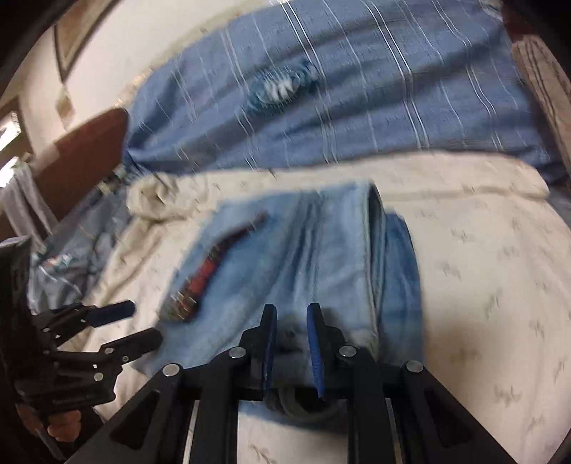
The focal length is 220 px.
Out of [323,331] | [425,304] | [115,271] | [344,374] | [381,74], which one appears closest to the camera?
[344,374]

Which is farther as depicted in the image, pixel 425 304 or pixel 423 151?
pixel 423 151

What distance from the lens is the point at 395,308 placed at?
0.13 meters

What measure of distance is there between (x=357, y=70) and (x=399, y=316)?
39.7cm

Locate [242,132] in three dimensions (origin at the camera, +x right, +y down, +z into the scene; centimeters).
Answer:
(-9.5, -23.7, 38.8)

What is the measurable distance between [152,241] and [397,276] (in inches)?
17.74

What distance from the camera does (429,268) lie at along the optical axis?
0.17m

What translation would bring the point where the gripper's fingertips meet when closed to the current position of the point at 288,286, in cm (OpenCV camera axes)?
(-0.2, -1.2, 1.8)

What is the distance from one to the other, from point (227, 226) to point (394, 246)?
5.72 inches

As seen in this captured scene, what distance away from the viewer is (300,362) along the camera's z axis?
4.35 inches

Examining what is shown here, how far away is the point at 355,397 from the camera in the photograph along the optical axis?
0.05 meters

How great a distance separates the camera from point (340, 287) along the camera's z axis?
0.14 metres

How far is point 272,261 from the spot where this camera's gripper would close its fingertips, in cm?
4.4

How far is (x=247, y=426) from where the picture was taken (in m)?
0.12

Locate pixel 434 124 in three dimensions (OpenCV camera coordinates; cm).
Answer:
(23.6, -20.6, 25.5)

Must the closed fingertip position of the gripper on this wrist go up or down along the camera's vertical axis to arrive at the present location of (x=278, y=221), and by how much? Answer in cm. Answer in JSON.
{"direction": "up", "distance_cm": 6.1}

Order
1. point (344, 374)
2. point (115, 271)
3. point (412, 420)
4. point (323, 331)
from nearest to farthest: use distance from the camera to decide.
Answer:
point (412, 420)
point (344, 374)
point (323, 331)
point (115, 271)

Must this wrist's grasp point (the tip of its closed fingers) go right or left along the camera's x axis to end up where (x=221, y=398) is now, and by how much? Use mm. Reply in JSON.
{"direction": "left", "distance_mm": 22}

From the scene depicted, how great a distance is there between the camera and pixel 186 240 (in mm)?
361

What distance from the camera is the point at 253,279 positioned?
0.15 m

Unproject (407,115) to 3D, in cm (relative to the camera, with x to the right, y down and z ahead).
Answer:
(19.8, -22.9, 27.8)

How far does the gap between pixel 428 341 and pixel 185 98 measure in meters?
0.65

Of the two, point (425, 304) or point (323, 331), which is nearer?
point (323, 331)

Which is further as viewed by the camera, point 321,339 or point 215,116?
point 215,116

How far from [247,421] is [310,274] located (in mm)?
125

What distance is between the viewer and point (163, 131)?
0.47m

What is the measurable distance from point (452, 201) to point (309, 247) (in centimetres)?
19.2
